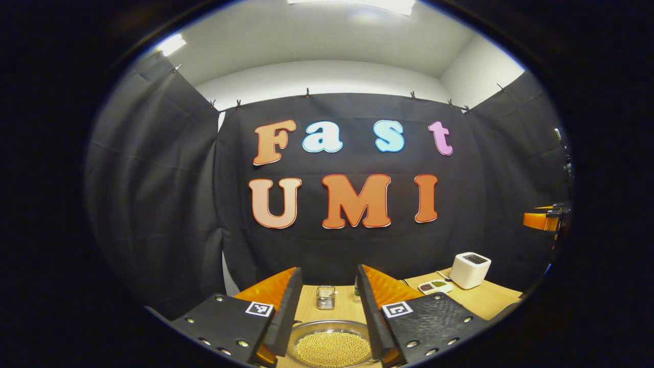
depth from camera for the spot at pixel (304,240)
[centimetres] About 84.1 centimetres.
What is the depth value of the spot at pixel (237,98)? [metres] About 1.017 metres.
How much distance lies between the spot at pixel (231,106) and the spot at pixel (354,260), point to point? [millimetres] About 1535 millimetres.
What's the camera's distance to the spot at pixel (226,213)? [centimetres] About 86.7 centimetres.
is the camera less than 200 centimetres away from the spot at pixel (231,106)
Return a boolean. True
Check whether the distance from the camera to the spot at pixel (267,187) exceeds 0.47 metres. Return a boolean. True
